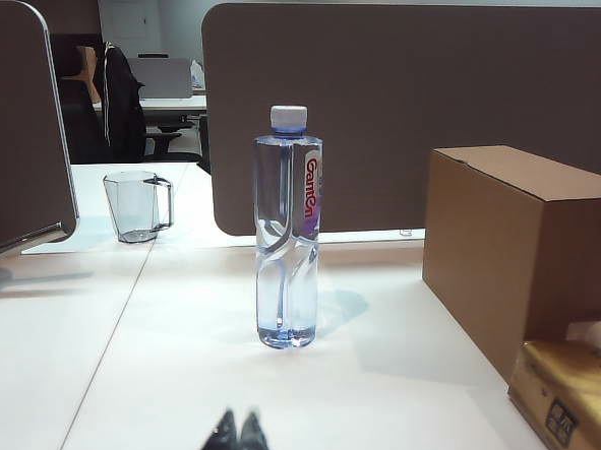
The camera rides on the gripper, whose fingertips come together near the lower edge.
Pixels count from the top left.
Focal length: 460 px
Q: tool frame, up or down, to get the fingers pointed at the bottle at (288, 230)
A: Down
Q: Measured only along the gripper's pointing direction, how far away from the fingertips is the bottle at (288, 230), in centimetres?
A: 31.1 cm
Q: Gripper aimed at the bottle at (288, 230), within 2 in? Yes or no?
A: No
